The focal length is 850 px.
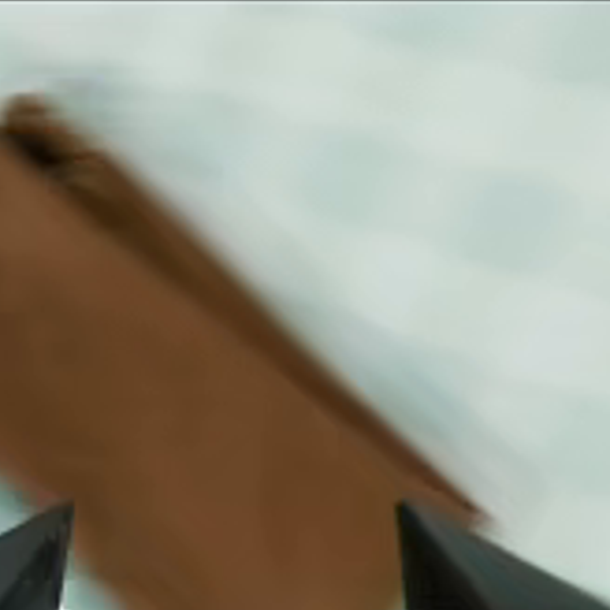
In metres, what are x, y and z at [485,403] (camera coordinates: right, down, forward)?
(0.079, 0.044, 0.384)

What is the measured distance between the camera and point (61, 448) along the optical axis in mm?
457

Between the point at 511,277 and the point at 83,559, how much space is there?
26.9 cm

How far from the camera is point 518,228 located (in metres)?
0.37

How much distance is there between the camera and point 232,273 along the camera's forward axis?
16.87 inches

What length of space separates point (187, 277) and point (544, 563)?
0.22 meters

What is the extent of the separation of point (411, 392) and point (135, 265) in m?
0.15

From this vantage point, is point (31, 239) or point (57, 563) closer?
point (57, 563)

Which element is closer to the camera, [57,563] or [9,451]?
[57,563]

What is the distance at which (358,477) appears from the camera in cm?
39.7

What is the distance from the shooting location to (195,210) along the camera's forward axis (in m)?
0.44

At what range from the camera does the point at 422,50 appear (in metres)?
0.39

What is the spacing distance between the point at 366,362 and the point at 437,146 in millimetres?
102

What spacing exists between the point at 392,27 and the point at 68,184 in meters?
0.19

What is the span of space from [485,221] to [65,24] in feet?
0.83

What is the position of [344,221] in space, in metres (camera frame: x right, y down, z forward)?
(0.018, -0.039, 0.405)

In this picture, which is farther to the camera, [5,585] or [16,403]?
[16,403]

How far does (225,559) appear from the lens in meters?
0.42

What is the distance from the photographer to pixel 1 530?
0.50 metres

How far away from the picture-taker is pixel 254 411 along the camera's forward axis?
41.3 centimetres

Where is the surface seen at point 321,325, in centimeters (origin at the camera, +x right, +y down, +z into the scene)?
(0.8, 1.0, 41.1)
